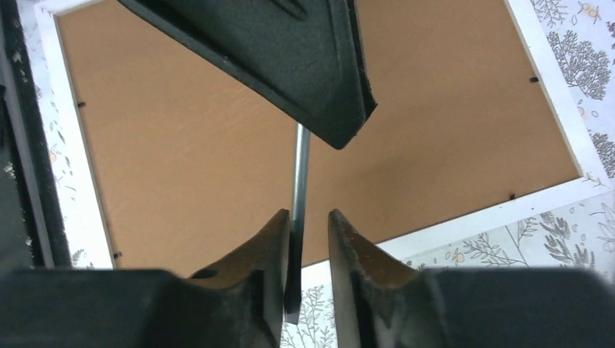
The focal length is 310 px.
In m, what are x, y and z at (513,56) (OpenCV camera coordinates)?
(0.178, -0.106, 0.272)

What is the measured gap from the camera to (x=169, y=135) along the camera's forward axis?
0.952 ft

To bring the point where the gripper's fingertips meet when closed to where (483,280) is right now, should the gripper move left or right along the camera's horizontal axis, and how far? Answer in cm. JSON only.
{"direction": "right", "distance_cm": 1.9}

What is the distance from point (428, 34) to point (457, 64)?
0.038m

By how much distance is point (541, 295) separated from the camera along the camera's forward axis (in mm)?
32

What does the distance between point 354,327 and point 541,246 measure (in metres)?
0.289

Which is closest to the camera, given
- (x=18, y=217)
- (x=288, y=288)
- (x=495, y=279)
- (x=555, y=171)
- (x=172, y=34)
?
(x=495, y=279)

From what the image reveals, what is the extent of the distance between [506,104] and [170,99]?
30.2cm

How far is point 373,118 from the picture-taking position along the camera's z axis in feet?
0.905

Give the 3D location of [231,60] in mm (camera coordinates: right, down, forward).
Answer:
(-22, -32, 85)

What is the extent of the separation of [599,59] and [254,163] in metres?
0.330

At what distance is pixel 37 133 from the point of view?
0.328 m

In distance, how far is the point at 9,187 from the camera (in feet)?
1.050

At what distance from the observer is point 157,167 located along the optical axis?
11.36 inches

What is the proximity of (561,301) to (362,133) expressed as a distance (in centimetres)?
25.0

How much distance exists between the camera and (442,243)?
0.258m

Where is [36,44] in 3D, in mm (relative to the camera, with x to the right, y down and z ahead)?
(-296, -144, 335)

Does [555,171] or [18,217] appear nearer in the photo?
[555,171]

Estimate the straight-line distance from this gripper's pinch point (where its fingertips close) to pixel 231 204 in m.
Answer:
0.147

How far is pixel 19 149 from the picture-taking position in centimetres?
32.7

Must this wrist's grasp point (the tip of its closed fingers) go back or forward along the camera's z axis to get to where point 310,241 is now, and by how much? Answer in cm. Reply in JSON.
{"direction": "forward", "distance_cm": 12.1}

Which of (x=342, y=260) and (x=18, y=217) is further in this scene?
(x=18, y=217)

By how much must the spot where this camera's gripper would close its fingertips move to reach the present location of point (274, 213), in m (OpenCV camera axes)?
(-0.031, 0.013, 0.126)

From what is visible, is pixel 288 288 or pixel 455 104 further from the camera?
pixel 455 104

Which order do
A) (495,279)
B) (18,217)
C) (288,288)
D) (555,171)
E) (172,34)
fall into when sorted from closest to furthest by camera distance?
1. (495,279)
2. (172,34)
3. (288,288)
4. (555,171)
5. (18,217)

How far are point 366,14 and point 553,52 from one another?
7.02 inches

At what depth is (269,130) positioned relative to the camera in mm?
282
